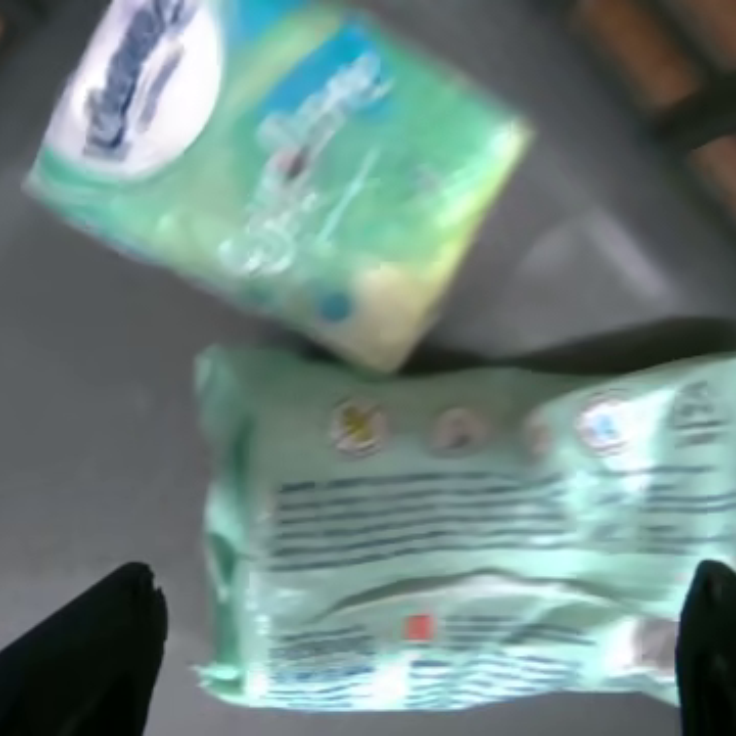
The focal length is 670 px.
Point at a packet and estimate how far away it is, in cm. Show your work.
Location: (272, 154)
Edge pixels: (84, 55), (466, 246)
Apparent size = √((466 − 84)² + (246 − 55)²) = 427 px
Physical size ≈ 7.4 cm
Depth = focal length × physical size ÷ apparent size = 670 × 7.4 ÷ 427 = 11.6 cm
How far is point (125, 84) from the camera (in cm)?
11.2
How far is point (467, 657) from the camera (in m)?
0.13
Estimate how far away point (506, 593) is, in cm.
13.0
